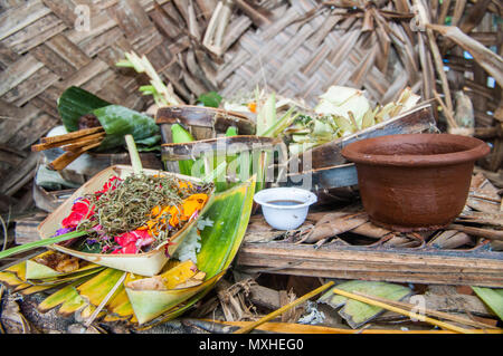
Check if the palm leaf offering basket is closer to camera than the white ceramic bowl. Yes or no?
Yes.

Is the point at column 43, row 124 further back in the scene than the terracotta clay pot? Yes or no?
Yes.

If I'm looking through this camera, how far away is the bamboo stick at column 401, row 311, in m?
0.378

Can you tell how far the point at column 295, row 131 is from the camera, in m?
0.672

Find the depth of the point at column 69, row 105. Report lengths in m.
0.586

What's the depth of the point at column 241, row 209 in this frame, in m?
0.466

